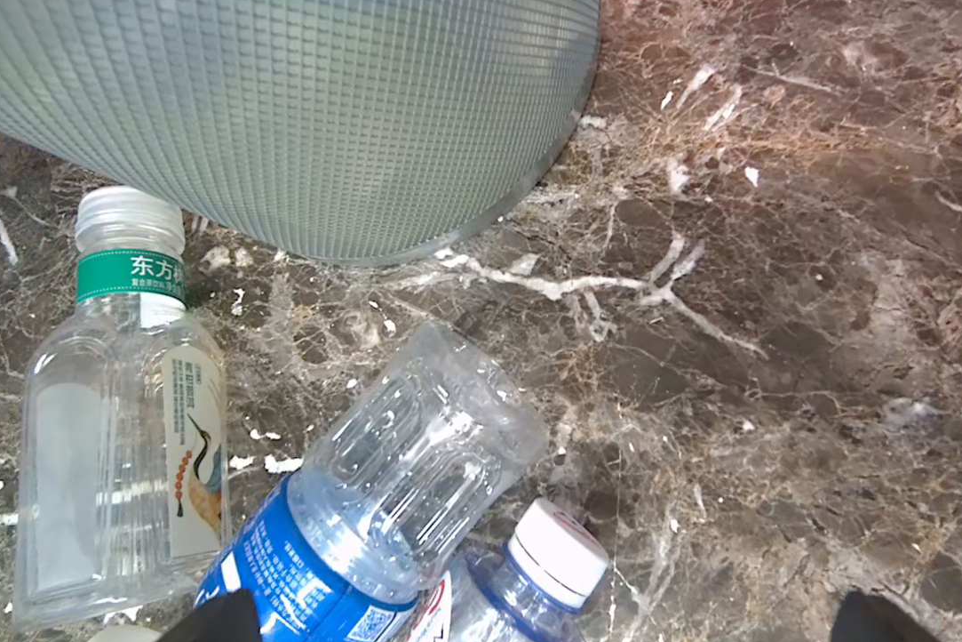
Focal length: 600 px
After rotating the image 180 degrees, does the blue-labelled bottle at pixel (349, 541) appear to the left of the green-collared bottle at pixel (124, 459)? -> yes
If the camera photo were rotated 180 degrees, which side of the green-collared bottle at pixel (124, 459) would the blue-labelled bottle at pixel (349, 541) appear on: right or left? -> left
